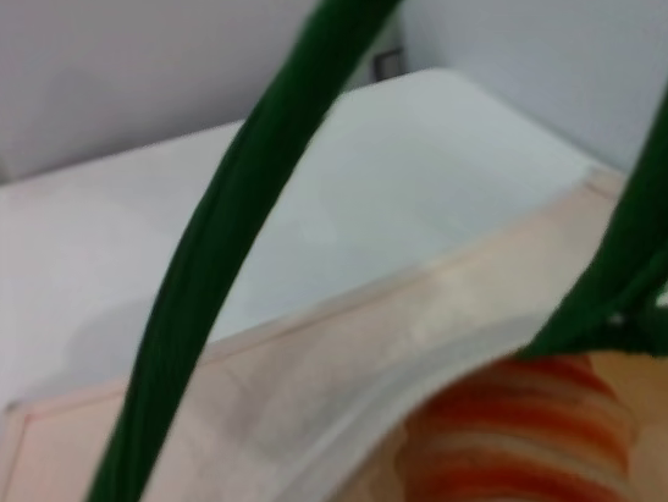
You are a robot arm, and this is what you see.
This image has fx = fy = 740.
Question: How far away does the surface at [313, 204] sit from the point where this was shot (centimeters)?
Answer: 57.0 cm.

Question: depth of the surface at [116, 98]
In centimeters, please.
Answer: 66.6 cm.

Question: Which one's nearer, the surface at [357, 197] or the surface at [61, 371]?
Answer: The surface at [61, 371].

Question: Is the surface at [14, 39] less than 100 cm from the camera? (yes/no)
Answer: Yes.

